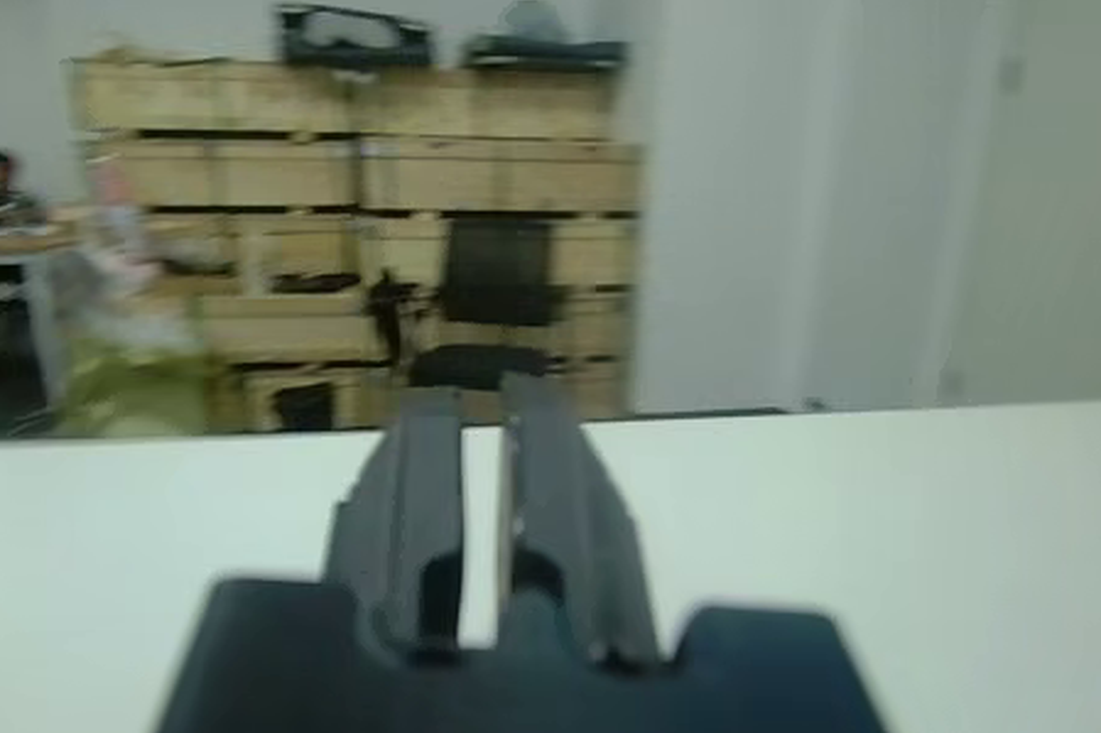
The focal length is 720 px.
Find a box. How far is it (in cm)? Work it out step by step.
Pixel: (258, 172)
Opposite edges: (217, 175), (351, 175)
Apparent size = 351 - 217 = 134 px
Physical size: about 46.7 cm
Depth = focal length * physical size / apparent size = 720 * 46.7 / 134 = 250.9 cm
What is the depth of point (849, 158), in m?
2.35
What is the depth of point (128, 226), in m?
2.47
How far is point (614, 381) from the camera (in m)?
2.67
